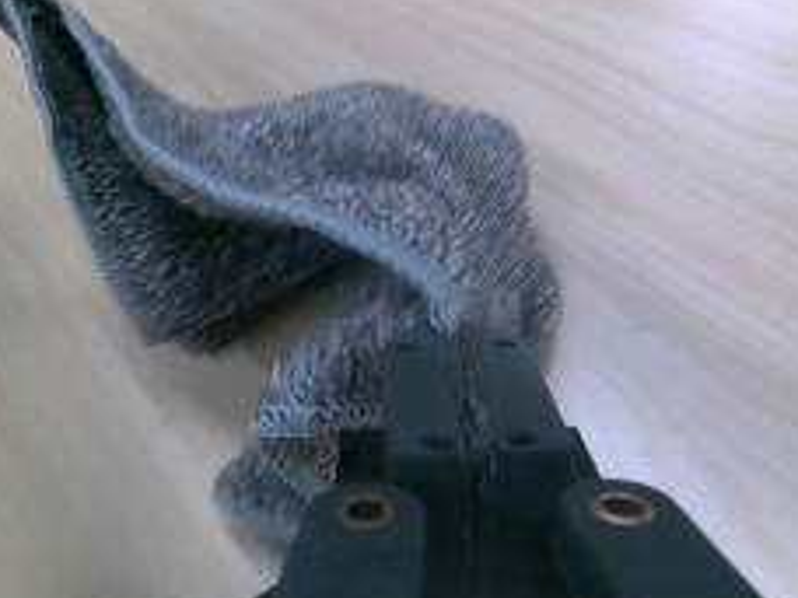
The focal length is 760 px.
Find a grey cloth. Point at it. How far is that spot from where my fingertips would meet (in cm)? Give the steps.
Where the fingertips would meet: at (444, 386), depth: about 11.2 cm
Grey cloth: at (239, 201), depth: about 18.6 cm
Ahead = object depth - fingertip depth = 18.6 - 11.2 = 7.4 cm
Right of the fingertips: about -4.4 cm
Down from the fingertips: about -4.1 cm
Distance = sqrt(ahead^2 + right^2 + down^2) = sqrt(7.4^2 + (-4.4)^2 + (-4.1)^2) = 9.5 cm
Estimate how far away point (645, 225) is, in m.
0.258
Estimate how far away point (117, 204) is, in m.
0.221
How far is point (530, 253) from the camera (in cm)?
24.2
